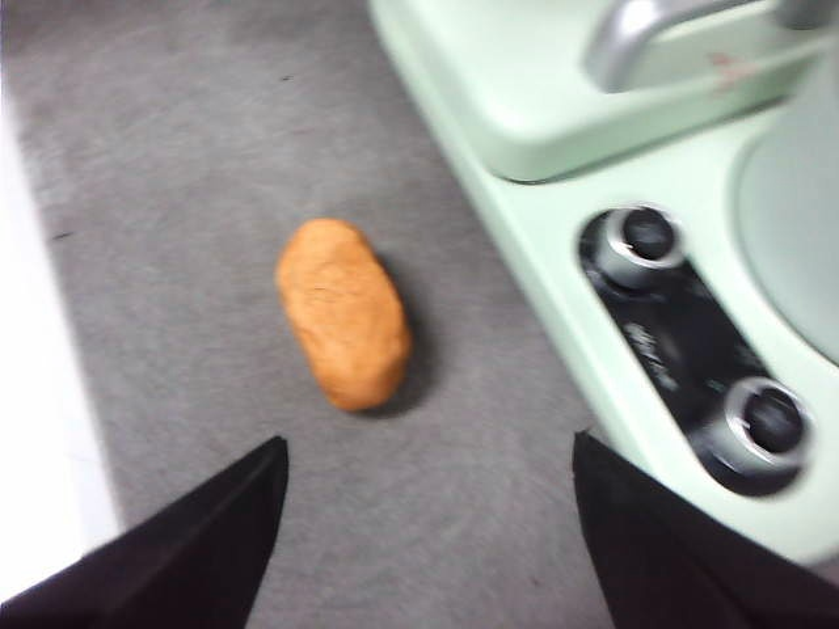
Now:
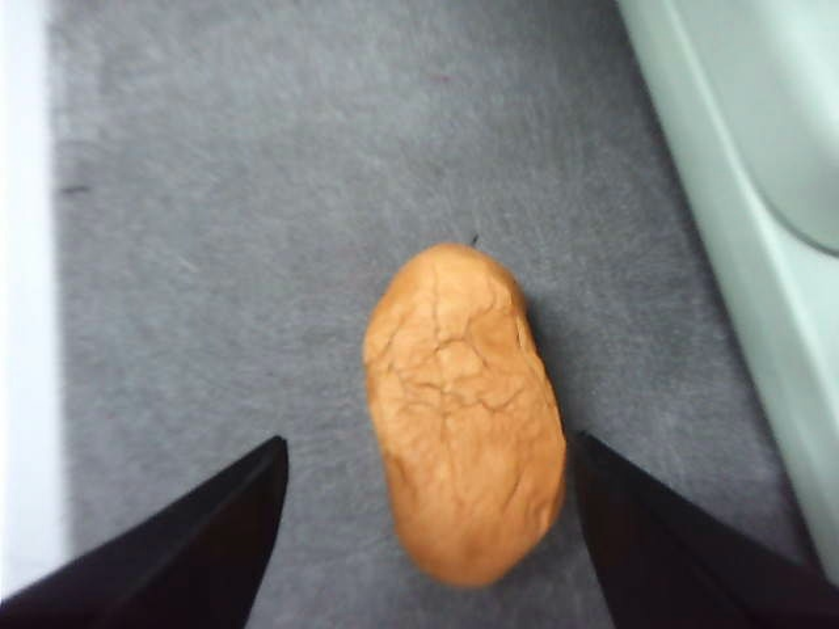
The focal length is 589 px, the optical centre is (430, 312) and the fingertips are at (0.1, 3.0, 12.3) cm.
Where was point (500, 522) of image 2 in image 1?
[370, 348]
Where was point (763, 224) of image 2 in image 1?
[487, 180]
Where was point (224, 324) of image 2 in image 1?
[184, 301]
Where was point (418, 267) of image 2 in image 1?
[302, 231]
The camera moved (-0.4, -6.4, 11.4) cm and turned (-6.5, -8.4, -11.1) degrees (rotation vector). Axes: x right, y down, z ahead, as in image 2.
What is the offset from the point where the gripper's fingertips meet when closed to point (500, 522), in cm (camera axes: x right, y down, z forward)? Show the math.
Same point in image 1: (370, 348)
Lens distortion: small
Without the rotation = (370, 348) rotated by (6.5, 8.4, 11.1) degrees = (457, 278)
Shift in y = 278 - 522 = -244 px
Pixels from centre = 278 - 312 = -34 px
Depth = (focal length * move down - pixels from centre * move ahead) / shift = (589 * (-6.4) - (-34) * 11.4) / (-244) = (-3769.6 - (-387.6)) / (-244) = -3382 / (-244) = 13.9 cm
Right of the camera = (x - centre x) * depth / focal length = (500 - 430) * 13.9 / 589 = 1.7 cm
Down from the camera = (y - centre y) * depth / focal length = (522 - 312) * 13.9 / 589 = 5.0 cm
Offset = (right, down, depth) - fingertips = (1.7, 5.0, 13.9) - (0.1, 3.0, 12.3) = (1.6, 2.0, 1.6) cm
Between the fingers? no
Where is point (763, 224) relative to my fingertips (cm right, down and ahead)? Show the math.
Same point in image 1: (487, 180)
Lens distortion: small
Without the rotation = (487, 180) rotated by (6.5, 8.4, 11.1) degrees = (612, 126)
Shift in x = 612 - 763 = -151 px
Pixels from centre = 612 - 430 = 182 px
Depth = (focal length * move right - pixels from centre * move ahead) / shift = (589 * (-0.4) - 182 * 11.4) / (-151) = (-235.6 - 2074.8) / (-151) = -2310.4 / (-151) = 15.3 cm
Right of the camera = (x - centre x) * depth / focal length = (763 - 430) * 15.3 / 589 = 8.7 cm
Down from the camera = (y - centre y) * depth / focal length = (224 - 312) * 15.3 / 589 = -2.3 cm
Offset = (right, down, depth) - fingertips = (8.7, -2.3, 15.3) - (0.1, 3.0, 12.3) = (8.6, -5.3, 3.0) cm
Between the fingers? no
